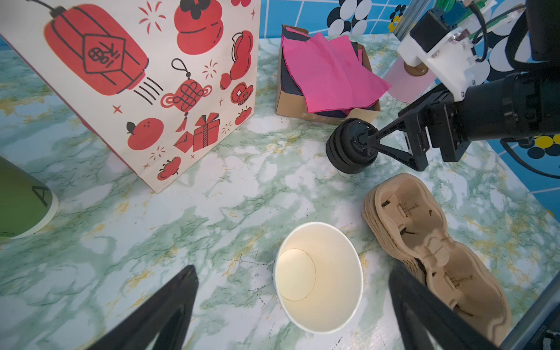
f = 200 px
1. In this photo, is the gripper on the left or the right side of the gift bag at pixel (150, 67)?
right
2. Does the cup appear to the left or to the right of the gift bag at pixel (150, 67) in the frame?
right
3. To put the cardboard box at pixel (290, 105) where the gift bag at pixel (150, 67) is, should it go right or left in the photo?
left
